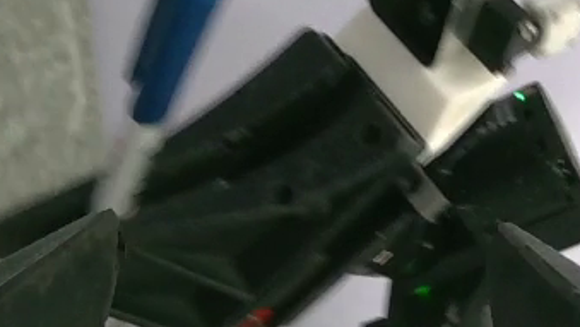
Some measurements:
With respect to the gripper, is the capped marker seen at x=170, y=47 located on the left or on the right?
Left

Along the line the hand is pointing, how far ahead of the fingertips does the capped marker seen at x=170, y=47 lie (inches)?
1.4 inches

